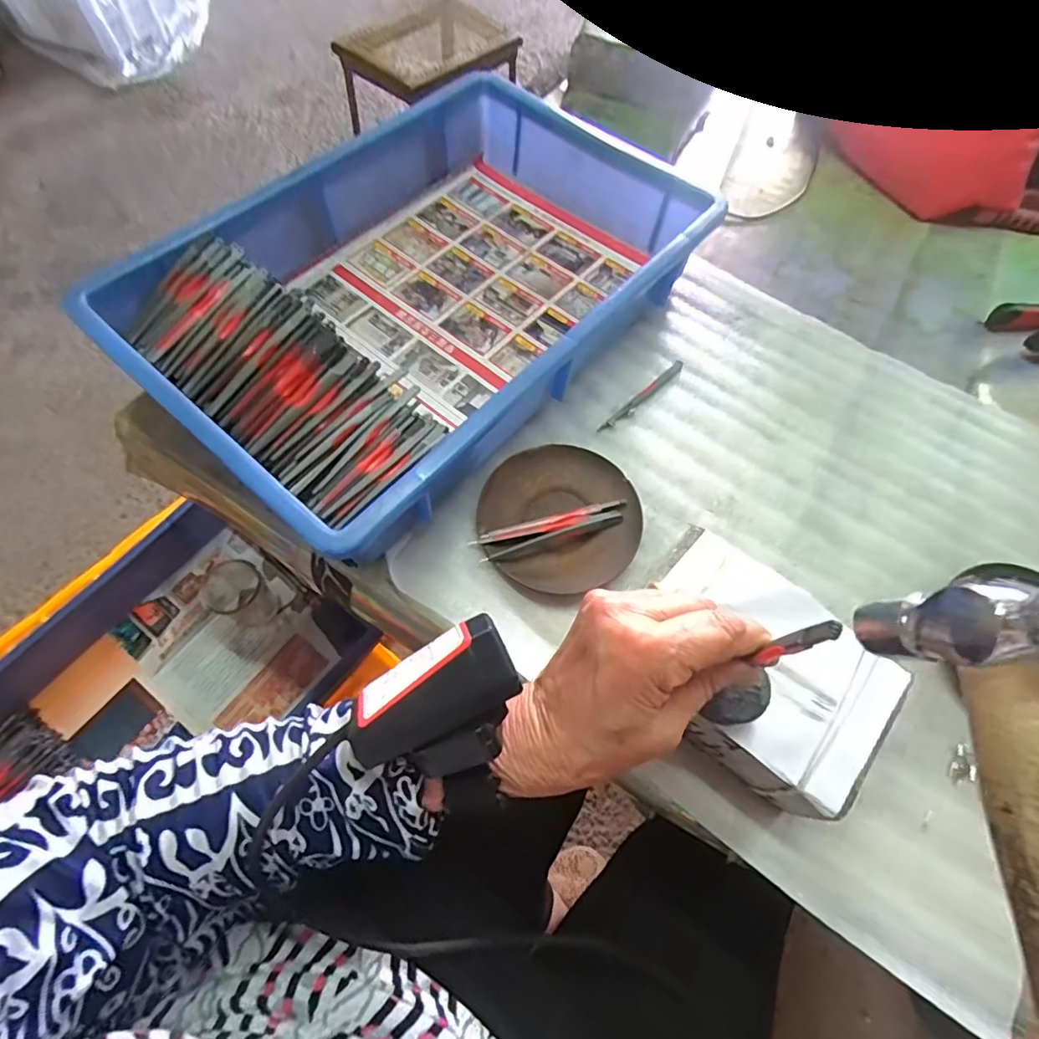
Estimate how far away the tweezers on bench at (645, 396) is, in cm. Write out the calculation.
Edges: (599, 432), (683, 362)
Actual size ≈ 9.1 cm
Size in pixels = √((683 − 599)² + (432 − 362)²) = 109 px
Focal length ≈ 530 px
Distance = focal length × actual size / size in pixels = 530 × 9.1 / 109 = 44.2 cm
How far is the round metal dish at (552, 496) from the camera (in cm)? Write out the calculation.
Edges: (475, 520), (643, 520)
Actual size ≈ 12.1 cm
Size in pixels = 643 − 475 = 168 px
Distance = focal length × actual size / size in pixels = 530 × 12.1 / 168 = 38.2 cm
